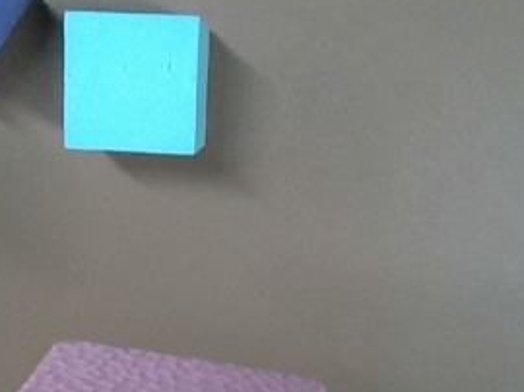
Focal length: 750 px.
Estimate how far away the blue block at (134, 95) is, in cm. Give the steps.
Physical span ≈ 5.9 cm
Opposite edges: (132, 153), (137, 13)
Span in the image = √((137 - 132)² + (153 - 13)²) = 140 px
Depth = focal length · physical span / span in the image = 750 · 5.9 / 140 = 31.6 cm
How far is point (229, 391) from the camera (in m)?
0.143
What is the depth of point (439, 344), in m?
0.410
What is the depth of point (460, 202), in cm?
39.0
